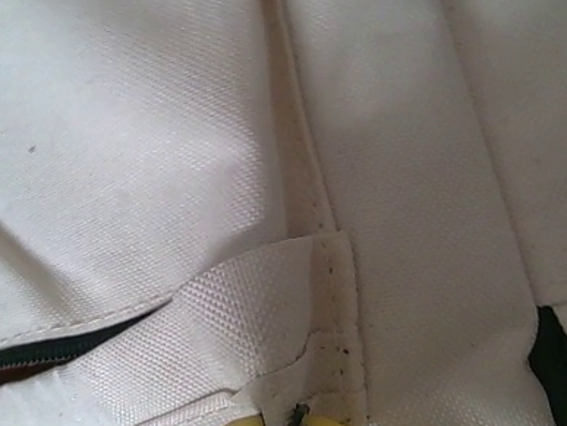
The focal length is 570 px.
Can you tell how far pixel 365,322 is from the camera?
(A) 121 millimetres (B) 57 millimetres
A
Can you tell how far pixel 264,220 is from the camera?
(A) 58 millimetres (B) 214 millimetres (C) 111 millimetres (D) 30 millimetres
C
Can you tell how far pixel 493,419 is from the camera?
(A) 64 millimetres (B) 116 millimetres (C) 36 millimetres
B
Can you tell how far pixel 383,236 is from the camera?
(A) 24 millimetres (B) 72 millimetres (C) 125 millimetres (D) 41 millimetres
C
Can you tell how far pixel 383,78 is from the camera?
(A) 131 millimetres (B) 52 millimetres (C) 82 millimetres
A
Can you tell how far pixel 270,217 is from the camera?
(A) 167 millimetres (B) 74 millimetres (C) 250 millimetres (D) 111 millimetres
D
